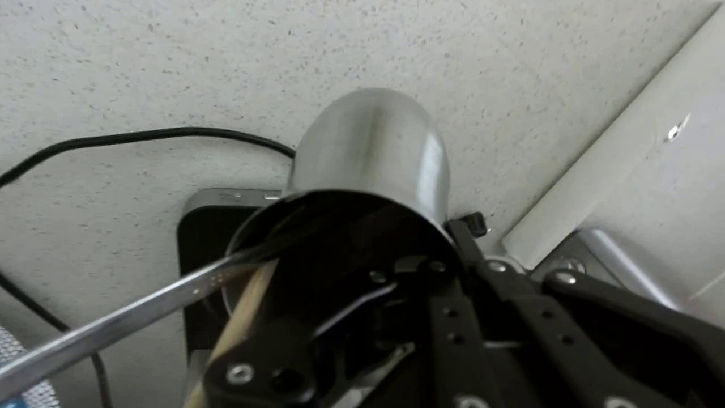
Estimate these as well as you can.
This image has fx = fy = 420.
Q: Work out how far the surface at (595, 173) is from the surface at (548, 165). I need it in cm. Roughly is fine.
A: approx. 4 centimeters
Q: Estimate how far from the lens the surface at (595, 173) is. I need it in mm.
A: approx. 399 millimeters
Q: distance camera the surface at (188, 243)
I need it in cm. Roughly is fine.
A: approx. 34 centimeters
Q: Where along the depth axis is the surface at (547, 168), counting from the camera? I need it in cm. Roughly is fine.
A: approx. 42 centimeters
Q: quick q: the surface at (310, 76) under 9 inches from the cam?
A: no
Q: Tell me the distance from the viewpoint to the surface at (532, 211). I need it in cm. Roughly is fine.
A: approx. 44 centimeters
